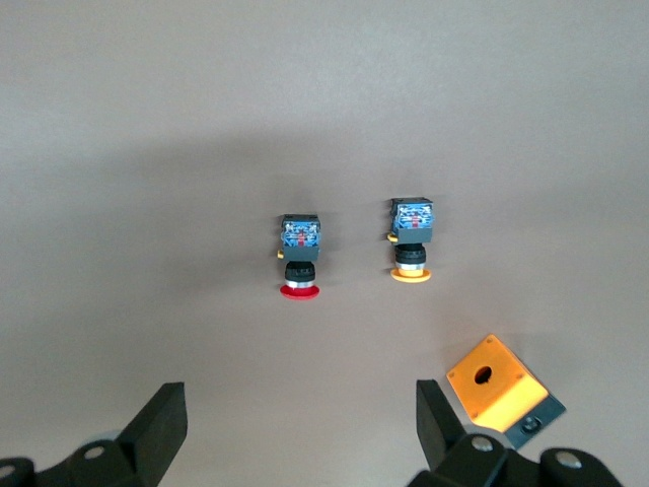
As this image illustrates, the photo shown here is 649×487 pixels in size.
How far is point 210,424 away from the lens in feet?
1.46

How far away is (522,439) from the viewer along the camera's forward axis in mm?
384

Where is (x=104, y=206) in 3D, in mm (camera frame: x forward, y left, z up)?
(360, 205, 36)

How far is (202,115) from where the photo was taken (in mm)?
340

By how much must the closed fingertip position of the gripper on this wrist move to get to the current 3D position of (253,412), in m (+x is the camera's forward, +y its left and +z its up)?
(0.280, 0.073, -0.130)

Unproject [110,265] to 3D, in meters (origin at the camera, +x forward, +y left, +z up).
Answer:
(0.378, 0.210, -0.020)

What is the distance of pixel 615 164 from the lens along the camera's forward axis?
37.8cm

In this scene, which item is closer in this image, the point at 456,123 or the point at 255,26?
the point at 255,26

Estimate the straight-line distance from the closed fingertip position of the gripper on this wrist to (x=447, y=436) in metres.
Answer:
0.07

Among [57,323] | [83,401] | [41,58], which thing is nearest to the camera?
[41,58]

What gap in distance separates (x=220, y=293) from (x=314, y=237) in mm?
119

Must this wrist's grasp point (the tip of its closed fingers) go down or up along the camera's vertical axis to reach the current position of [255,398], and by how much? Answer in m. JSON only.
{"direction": "down", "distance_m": 0.112}

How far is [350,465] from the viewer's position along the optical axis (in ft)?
1.57

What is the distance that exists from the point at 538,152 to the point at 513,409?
24.6 centimetres

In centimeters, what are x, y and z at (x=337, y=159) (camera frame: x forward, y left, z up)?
(36.0, -0.9, 7.8)

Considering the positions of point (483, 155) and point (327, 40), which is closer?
point (327, 40)

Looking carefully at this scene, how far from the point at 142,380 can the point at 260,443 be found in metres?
0.15

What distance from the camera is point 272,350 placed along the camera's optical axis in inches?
16.53

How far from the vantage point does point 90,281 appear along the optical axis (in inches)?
15.05

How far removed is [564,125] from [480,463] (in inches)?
14.28

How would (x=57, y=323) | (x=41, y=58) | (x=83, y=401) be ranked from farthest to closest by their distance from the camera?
(x=83, y=401), (x=57, y=323), (x=41, y=58)

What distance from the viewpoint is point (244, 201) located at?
0.37 m

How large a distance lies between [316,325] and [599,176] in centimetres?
31.8

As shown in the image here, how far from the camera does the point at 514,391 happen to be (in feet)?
1.20

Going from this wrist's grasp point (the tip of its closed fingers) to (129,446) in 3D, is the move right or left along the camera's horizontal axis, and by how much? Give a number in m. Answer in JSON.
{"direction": "left", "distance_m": 0.046}

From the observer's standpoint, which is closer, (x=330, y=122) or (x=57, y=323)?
(x=330, y=122)

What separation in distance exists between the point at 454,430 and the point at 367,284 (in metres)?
0.29
